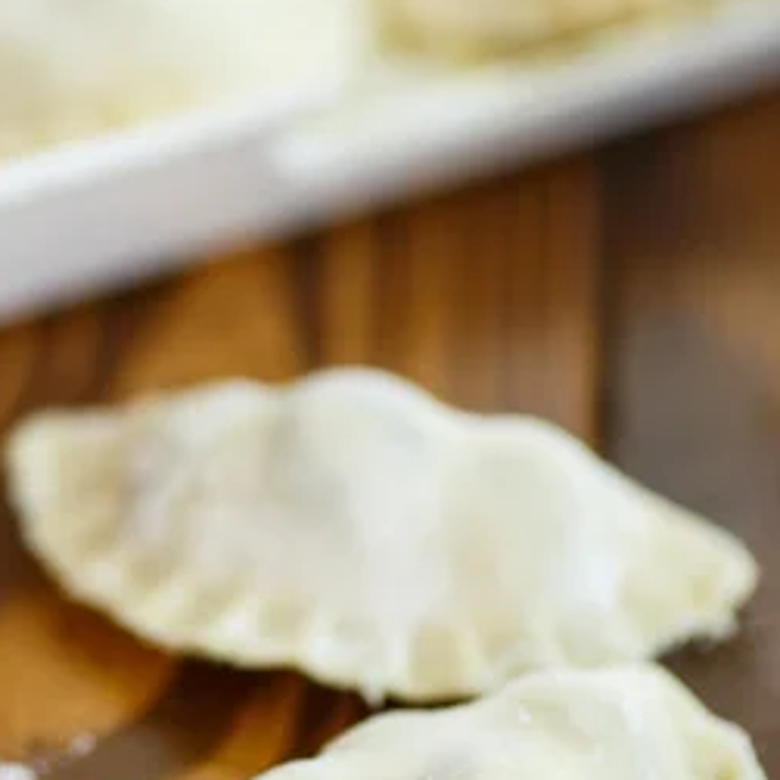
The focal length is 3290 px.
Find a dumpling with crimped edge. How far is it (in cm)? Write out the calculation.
Position in the image: (362, 532)
Edge pixels: (13, 489), (753, 582)
Size in pixels = √((753 - 13)² + (582 - 489)²) = 746 px
Real size ≈ 7.8 cm
Depth = focal length · real size / size in pixels = 3290 · 7.8 / 746 = 34.4 cm
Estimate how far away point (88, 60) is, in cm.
37.5
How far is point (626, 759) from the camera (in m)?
0.31
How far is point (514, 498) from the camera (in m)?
0.34
